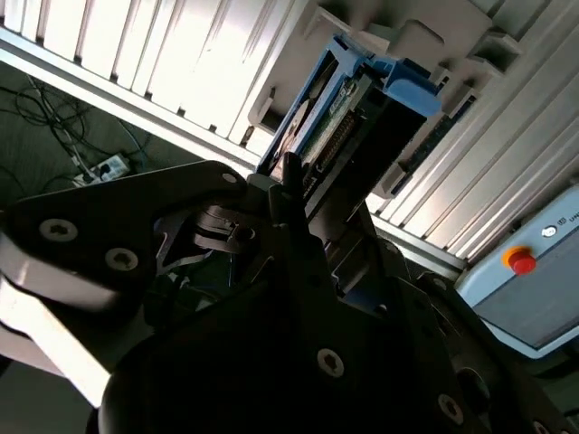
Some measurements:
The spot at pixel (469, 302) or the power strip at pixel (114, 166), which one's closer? The spot at pixel (469, 302) is the nearer one.
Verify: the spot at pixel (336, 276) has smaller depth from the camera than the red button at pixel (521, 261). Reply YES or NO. YES
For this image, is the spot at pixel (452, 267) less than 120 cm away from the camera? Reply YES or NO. YES
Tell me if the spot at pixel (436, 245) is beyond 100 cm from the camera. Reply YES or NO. NO
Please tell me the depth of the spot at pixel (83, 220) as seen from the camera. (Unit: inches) Somewhere near 2.9 in.
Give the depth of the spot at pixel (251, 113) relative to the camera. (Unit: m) Somewhere near 0.407 m.
